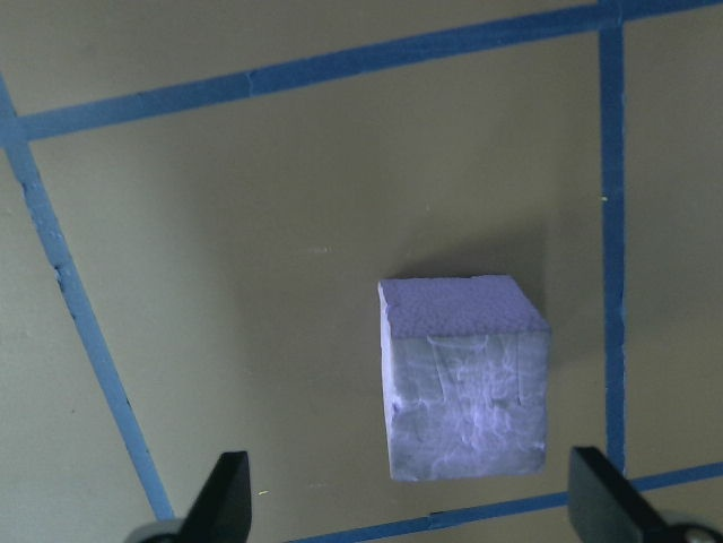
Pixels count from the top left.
Compute the depth of the surface at x=244, y=368 in camera coordinates. In cm, please.
24.5 centimeters
Determine the distance from the surface at x=244, y=368 to the surface at x=403, y=338. In cm, please.
9.6 centimeters
I need to know: is the surface at x=403, y=338 over 10 centimeters from the camera? (yes/no)
Yes
